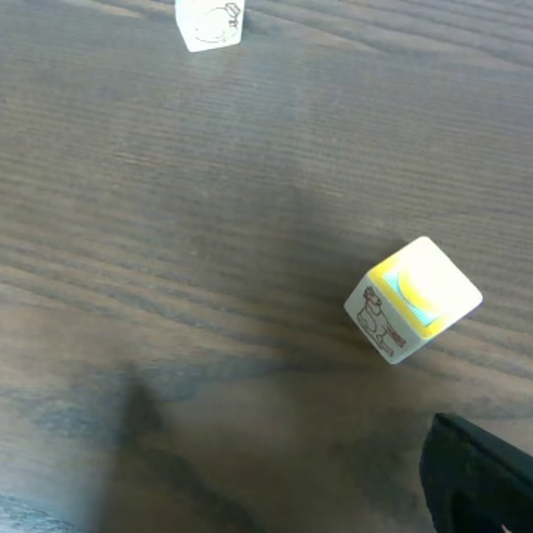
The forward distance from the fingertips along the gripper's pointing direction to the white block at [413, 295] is 71 mm.
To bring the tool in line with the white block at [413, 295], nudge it right.
